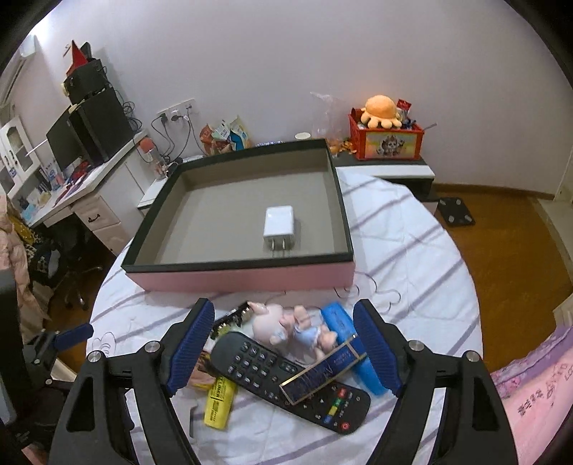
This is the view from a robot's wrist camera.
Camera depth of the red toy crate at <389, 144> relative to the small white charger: farther.
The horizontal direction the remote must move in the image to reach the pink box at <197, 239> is left.
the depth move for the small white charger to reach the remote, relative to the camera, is closer
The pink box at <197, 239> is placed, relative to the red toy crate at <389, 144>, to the left in this shot.
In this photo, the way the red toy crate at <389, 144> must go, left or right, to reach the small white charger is left.
